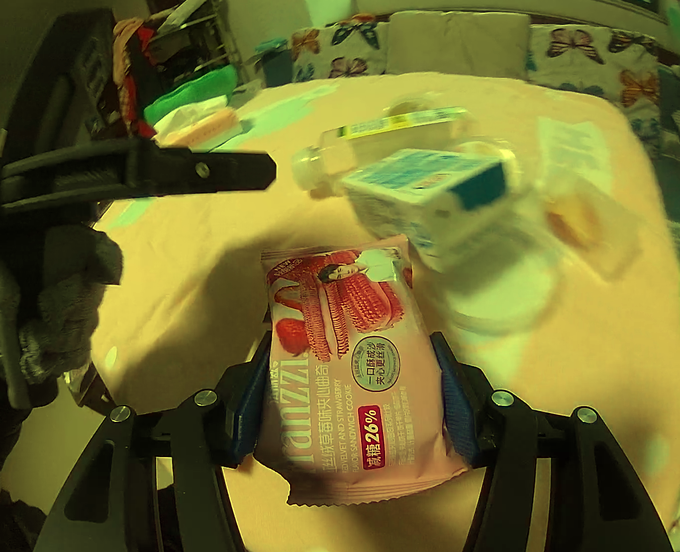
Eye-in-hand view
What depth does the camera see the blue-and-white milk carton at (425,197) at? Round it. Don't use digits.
Thirteen centimetres

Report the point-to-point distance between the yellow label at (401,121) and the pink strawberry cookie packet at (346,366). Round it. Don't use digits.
Twenty-two centimetres

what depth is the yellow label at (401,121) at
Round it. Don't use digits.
Twenty-four centimetres

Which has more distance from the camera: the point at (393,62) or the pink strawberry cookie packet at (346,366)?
The point at (393,62)

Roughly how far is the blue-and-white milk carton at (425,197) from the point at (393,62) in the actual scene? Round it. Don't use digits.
One hundred twenty-four centimetres

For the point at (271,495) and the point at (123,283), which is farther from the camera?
The point at (123,283)

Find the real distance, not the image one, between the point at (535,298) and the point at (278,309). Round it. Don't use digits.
Fifteen centimetres

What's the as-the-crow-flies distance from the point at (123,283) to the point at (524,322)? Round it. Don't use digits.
Thirty-eight centimetres

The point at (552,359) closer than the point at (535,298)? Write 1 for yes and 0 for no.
1

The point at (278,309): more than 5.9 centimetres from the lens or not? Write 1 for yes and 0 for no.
1

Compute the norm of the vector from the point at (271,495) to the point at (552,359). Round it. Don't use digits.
Seventeen centimetres

